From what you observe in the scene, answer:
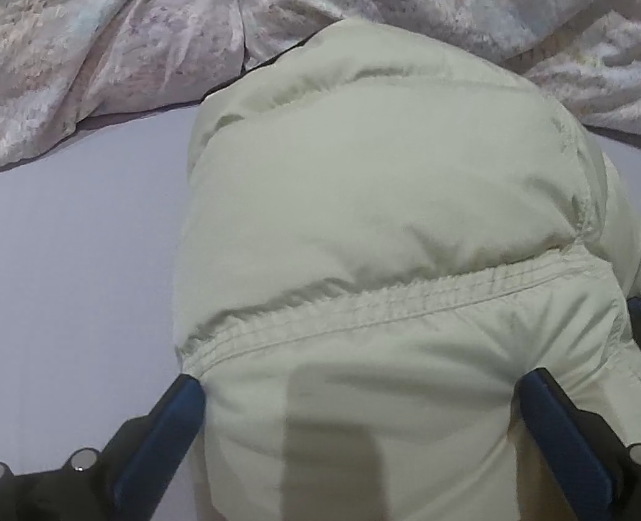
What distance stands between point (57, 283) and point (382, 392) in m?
0.20

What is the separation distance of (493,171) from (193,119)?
24.0 centimetres

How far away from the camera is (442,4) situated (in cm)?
23.5

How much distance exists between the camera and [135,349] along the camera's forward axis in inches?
6.74

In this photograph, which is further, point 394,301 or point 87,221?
point 87,221

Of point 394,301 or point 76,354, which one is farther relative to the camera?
point 76,354

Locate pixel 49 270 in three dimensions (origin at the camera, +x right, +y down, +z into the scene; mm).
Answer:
(-169, 5, 191)

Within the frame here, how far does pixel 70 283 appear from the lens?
0.19 m

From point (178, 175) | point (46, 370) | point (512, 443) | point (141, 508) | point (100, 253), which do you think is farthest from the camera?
point (178, 175)

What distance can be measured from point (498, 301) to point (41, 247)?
0.836ft

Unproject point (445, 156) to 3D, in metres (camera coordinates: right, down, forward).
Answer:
(0.037, -0.031, 0.106)

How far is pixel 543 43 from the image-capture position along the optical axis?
0.850ft

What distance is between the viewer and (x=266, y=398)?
0.10 meters

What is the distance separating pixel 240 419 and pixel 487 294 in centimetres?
7.7

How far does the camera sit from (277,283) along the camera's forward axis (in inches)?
4.04

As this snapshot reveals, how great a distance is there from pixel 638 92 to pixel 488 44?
0.668ft

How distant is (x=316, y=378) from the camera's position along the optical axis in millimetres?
93

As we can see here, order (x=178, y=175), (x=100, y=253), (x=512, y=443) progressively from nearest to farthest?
(x=512, y=443) < (x=100, y=253) < (x=178, y=175)

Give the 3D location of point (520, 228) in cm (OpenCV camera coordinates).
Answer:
(5.8, -1.0, 10.0)

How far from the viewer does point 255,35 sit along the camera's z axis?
0.26 meters

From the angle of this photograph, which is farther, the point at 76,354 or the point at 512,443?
the point at 76,354

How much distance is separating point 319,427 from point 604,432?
0.239 feet

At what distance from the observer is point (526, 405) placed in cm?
9.2
